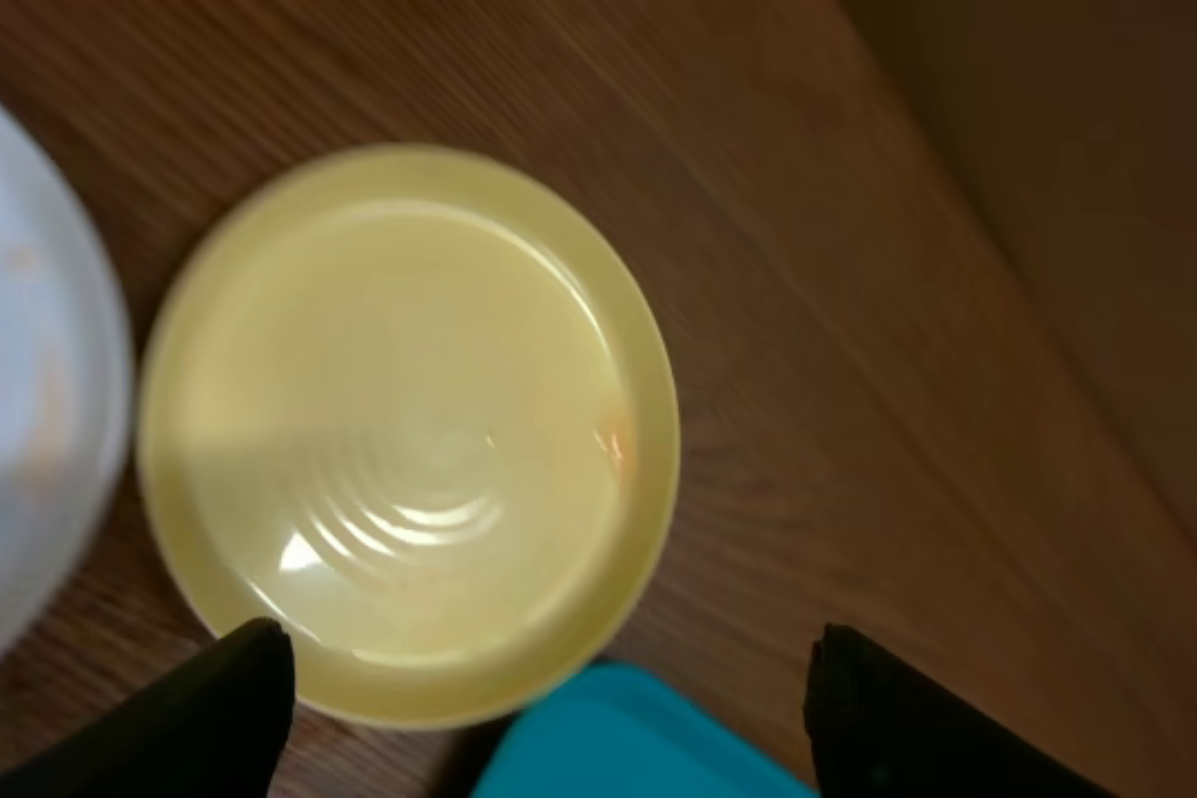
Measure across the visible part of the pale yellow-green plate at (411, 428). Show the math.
True size ≈ 18.6 cm
Edges: (191, 263), (631, 604)
Size in pixels = √((631 - 191)² + (604 - 263)²) = 557 px
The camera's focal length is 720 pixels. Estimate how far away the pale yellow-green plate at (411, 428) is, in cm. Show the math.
Distance = focal length · true size / size in pixels = 720 · 18.6 / 557 = 24.0 cm
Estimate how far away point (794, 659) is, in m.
0.343
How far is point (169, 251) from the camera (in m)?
0.215
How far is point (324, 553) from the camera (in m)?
0.230
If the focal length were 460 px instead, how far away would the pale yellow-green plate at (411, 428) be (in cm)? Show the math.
Distance = focal length · true size / size in pixels = 460 · 18.6 / 557 = 15.4 cm
